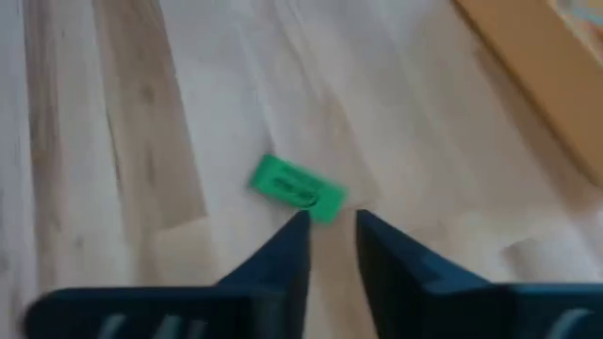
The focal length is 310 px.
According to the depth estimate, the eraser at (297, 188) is 6 in from the camera.
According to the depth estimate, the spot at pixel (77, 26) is 8 in from the camera.
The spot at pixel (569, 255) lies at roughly 6 in from the camera.
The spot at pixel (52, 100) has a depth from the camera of 7 in.
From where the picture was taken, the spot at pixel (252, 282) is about 2 in away.
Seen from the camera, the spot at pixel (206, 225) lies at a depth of 6 in.
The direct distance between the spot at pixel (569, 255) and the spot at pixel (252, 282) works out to 7 in.
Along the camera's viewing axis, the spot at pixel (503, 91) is 7 in out.
